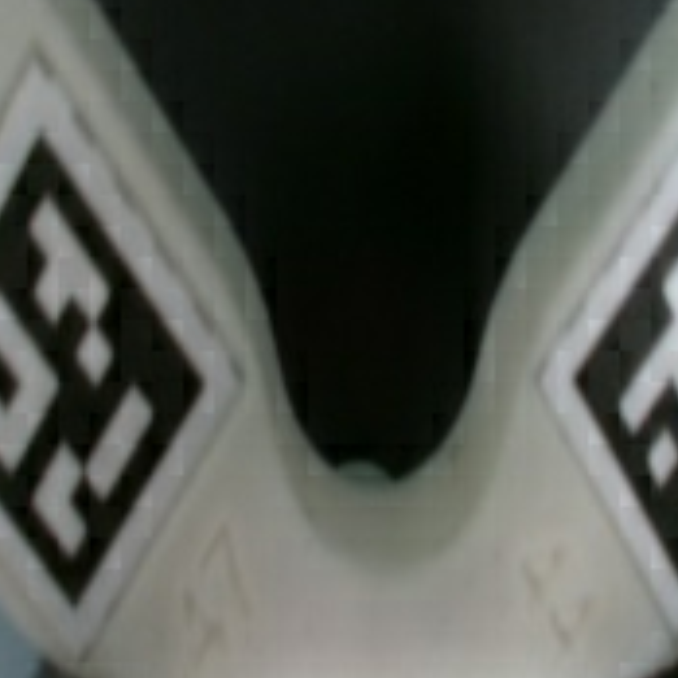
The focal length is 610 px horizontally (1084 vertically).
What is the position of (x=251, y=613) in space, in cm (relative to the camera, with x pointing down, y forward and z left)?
(1.6, 6.3, 0.9)

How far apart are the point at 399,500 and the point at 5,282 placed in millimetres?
42

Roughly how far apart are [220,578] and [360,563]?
0.014m

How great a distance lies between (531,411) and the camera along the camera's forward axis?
0.060 meters

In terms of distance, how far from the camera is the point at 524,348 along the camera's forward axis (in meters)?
0.060

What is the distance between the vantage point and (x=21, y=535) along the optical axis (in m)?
0.061

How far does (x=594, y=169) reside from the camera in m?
0.063

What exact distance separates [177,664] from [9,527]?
18 millimetres

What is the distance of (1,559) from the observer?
0.061m

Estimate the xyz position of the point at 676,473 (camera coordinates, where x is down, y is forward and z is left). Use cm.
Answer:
(0.8, 6.1, -3.4)

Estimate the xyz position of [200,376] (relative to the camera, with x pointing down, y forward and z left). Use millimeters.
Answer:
(2, 59, 13)

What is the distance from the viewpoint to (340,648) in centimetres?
6.4

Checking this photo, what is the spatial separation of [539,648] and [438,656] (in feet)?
0.035

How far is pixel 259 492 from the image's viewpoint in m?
0.061

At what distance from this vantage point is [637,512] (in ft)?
0.203

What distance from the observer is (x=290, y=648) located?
0.064 m

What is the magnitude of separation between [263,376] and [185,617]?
1.6cm
